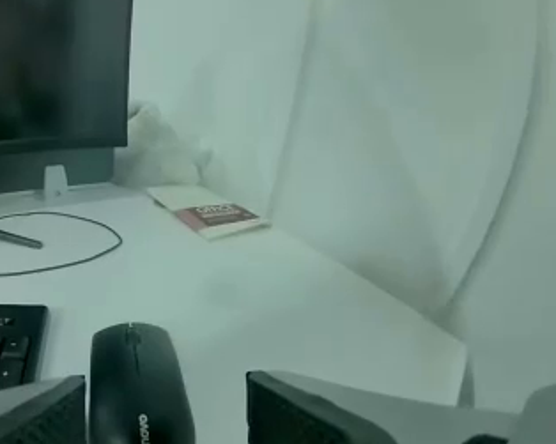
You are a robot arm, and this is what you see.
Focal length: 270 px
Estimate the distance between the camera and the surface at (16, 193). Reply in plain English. Depth: 0.291 m.
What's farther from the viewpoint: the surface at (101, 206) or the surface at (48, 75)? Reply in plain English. The surface at (101, 206) is the farther one.
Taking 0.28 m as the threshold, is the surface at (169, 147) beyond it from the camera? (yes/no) yes
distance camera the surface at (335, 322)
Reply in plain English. About 0.278 m from the camera.
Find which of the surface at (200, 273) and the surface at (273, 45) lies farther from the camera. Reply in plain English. The surface at (273, 45), I'd say.
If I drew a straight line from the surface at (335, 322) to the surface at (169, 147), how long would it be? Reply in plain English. About 0.423 m.
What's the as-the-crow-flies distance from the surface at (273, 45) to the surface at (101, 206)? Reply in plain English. 0.403 m or so.
